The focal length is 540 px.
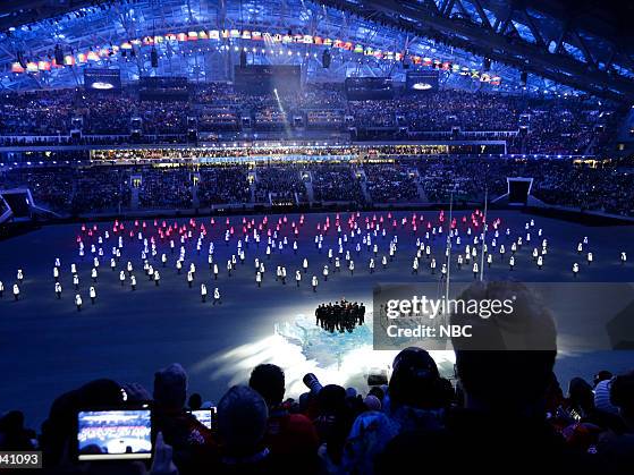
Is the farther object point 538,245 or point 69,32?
point 69,32

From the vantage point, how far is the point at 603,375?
7558mm

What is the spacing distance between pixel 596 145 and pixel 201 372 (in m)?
54.3

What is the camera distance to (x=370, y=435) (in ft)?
10.3

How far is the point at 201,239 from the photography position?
3089 centimetres

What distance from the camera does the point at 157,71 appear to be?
72568 mm

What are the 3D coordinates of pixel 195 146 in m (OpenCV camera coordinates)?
(-12.35, -9.23, 55.02)

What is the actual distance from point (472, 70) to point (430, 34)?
3210 centimetres

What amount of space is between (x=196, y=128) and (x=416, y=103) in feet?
86.3

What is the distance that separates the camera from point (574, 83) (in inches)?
1464

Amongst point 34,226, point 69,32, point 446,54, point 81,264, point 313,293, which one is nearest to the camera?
point 313,293

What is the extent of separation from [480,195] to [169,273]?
33.8m

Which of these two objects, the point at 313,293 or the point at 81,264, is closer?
the point at 313,293

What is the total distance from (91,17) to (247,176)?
65.7 feet

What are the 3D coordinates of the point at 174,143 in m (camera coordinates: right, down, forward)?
(-14.37, -9.46, 54.31)

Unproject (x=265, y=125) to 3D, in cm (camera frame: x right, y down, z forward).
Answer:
(-563, -1238, 5969)

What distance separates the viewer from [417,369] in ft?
10.9

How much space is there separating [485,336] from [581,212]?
43.5 m

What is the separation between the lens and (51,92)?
59694 millimetres

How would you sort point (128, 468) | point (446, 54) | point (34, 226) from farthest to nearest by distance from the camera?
point (446, 54)
point (34, 226)
point (128, 468)

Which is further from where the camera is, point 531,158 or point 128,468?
point 531,158

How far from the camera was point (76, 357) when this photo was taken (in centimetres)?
1442

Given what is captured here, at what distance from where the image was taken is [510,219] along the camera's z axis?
41.5 meters
